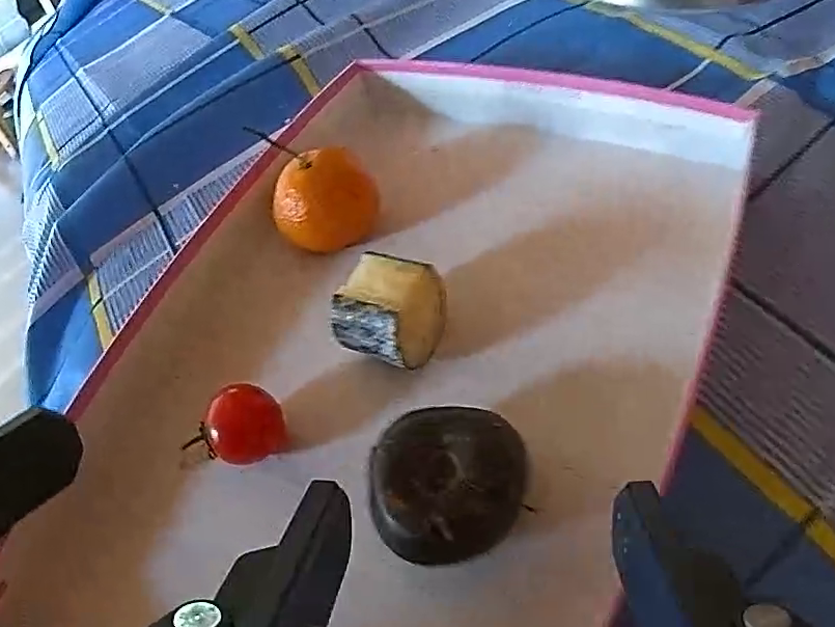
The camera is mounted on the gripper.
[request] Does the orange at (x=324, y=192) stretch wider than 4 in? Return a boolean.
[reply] false
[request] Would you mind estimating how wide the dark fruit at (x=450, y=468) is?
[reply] 1.6 in
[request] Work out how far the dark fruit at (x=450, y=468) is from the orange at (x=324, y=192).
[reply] 4.7 in
